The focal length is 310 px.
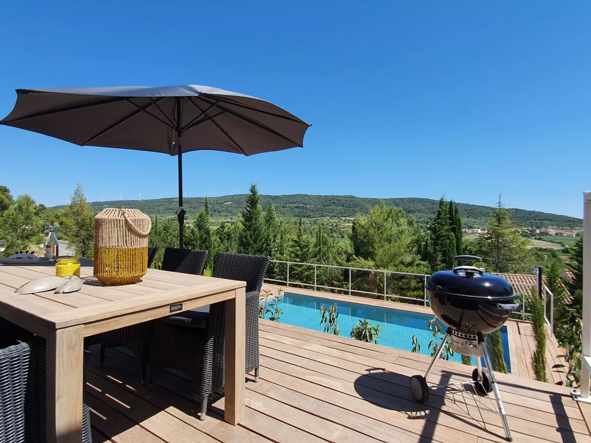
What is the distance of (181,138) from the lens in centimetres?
263

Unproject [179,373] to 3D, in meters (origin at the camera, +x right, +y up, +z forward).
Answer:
(-0.73, -0.97, 1.96)

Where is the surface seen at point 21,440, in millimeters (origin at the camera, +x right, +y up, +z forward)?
(-677, -543, 776)

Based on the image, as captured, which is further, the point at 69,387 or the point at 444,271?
the point at 444,271

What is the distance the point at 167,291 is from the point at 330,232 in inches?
1196

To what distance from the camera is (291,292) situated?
24.3ft

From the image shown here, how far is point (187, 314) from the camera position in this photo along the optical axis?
1669 mm

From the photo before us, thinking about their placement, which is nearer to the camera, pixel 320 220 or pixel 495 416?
pixel 495 416

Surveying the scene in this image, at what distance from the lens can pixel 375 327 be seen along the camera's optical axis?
135 inches

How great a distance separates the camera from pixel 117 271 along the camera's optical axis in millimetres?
1236

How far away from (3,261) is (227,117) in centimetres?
191

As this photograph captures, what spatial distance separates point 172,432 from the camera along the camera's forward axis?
4.47 ft

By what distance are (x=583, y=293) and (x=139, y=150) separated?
3825mm

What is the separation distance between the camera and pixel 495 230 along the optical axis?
2596cm

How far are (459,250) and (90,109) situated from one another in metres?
25.3

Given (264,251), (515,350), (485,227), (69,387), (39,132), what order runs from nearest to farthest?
(69,387) → (39,132) → (515,350) → (264,251) → (485,227)

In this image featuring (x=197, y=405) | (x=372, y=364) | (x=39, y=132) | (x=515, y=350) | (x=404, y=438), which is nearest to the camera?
(x=404, y=438)

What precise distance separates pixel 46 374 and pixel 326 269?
687 inches

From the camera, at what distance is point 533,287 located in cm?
312

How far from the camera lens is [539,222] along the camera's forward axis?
2732 centimetres

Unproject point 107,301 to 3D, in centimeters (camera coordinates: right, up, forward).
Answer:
(-62, -27, 103)

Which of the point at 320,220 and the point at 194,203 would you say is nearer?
the point at 194,203

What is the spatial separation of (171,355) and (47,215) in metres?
31.0
